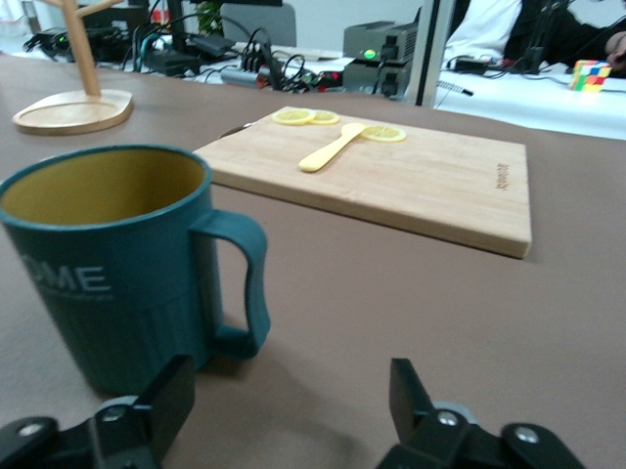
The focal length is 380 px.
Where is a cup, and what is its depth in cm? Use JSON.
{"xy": [117, 269], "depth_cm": 13.5}
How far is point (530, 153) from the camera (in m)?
0.481
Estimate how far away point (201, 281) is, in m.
0.164
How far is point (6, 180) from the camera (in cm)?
15.2
